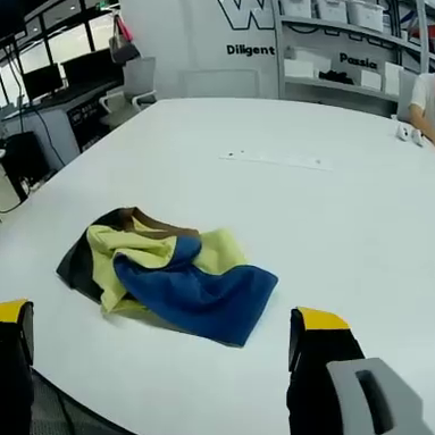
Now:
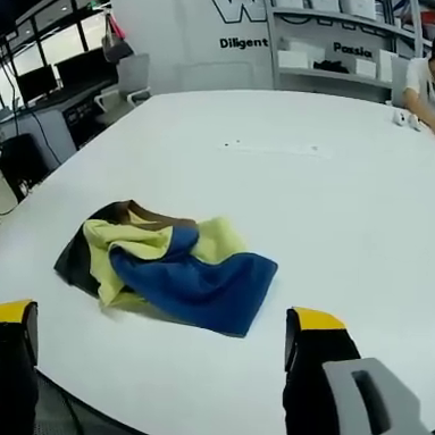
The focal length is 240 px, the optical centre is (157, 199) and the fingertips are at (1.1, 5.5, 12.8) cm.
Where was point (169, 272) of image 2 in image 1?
[172, 281]
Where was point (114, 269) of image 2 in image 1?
[117, 276]
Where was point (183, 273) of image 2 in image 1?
[185, 282]
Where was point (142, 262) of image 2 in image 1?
[146, 271]
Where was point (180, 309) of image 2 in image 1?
[181, 318]
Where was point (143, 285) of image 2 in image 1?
[145, 293]
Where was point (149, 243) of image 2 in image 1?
[152, 252]
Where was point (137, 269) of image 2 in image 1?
[140, 277]
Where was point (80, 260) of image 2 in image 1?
[82, 265]
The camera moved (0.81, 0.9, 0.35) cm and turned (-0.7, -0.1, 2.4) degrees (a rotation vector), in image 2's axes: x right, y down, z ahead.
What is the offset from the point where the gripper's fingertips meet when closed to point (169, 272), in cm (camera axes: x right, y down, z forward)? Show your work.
Match in image 1: (172, 281)
Lens distortion: small
Corrected for the turn = (172, 281) rotated by (0.7, 0.1, -2.4) degrees = (176, 277)
Shift in x = 176 − 169 = 7 px, too small to triangulate
Depth by eye ≈ 27.8 cm
Right of the camera ≈ 1.5 cm
Down from the camera ≈ 8.7 cm
Offset = (right, down, depth) − fingertips = (1.5, 8.7, 27.8) − (1.1, 5.5, 12.8) = (0.4, 3.2, 15.0) cm
If I closed now, would that point be between the fingertips? no
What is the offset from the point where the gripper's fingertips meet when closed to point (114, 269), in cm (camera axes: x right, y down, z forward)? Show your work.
Match in image 1: (117, 276)
Lens distortion: small
Corrected for the turn = (117, 276) rotated by (0.7, 0.1, -2.4) degrees = (121, 274)
Shift in x = 121 − 114 = 7 px, too small to triangulate
Depth by eye ≈ 26.8 cm
Right of the camera ≈ -5.0 cm
Down from the camera ≈ 8.2 cm
Offset = (right, down, depth) − fingertips = (-5.0, 8.2, 26.8) − (1.1, 5.5, 12.8) = (-6.1, 2.7, 14.0) cm
If I closed now, would that point be between the fingertips? no
